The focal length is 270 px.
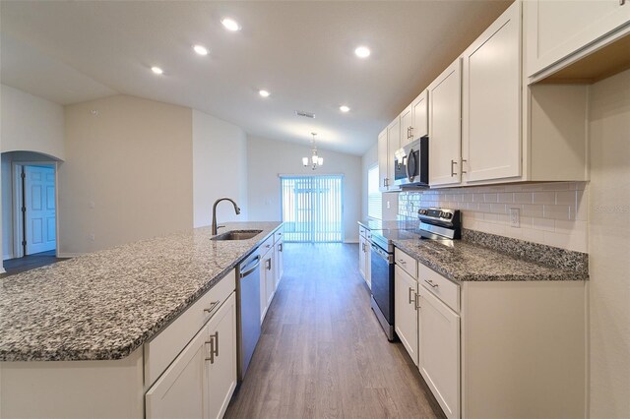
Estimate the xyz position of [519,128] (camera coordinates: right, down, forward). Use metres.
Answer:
(0.93, -0.37, 1.22)

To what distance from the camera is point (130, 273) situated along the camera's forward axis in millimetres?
1221

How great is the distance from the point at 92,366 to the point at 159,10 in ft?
10.3

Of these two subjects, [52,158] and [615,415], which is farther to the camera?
[52,158]

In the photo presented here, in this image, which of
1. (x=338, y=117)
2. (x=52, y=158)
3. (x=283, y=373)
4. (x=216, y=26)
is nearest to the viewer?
(x=283, y=373)

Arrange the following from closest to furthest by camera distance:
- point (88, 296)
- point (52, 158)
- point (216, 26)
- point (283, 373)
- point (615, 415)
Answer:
point (88, 296), point (615, 415), point (283, 373), point (216, 26), point (52, 158)

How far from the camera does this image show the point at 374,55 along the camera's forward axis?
2.42 metres

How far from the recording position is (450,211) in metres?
2.28

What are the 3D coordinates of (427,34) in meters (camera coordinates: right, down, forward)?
(0.85, -1.32, 2.02)

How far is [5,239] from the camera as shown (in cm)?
577

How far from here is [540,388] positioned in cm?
121

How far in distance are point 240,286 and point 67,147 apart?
660cm

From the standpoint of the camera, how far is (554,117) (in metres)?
1.21

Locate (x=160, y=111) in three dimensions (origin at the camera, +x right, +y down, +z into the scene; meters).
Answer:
(-3.24, -2.06, 5.65)

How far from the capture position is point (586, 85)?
1.20 m

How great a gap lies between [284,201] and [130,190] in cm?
369

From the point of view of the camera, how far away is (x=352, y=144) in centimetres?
629

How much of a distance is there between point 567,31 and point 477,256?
3.64 ft

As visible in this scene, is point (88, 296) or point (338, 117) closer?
point (88, 296)

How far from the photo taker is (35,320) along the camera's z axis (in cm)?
78

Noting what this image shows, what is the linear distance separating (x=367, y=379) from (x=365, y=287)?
6.24 ft

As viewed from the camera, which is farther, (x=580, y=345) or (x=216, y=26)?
(x=216, y=26)

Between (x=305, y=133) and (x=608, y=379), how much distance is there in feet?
19.0
